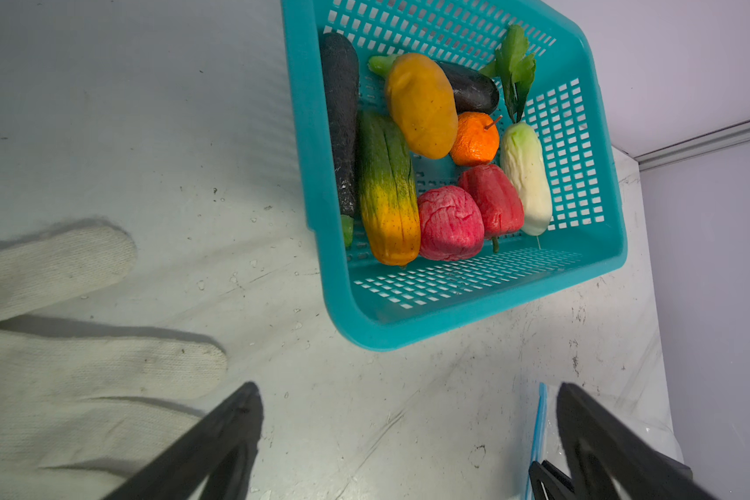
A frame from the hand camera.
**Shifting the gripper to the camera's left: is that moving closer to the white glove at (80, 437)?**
Yes

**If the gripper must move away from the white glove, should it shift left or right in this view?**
Right

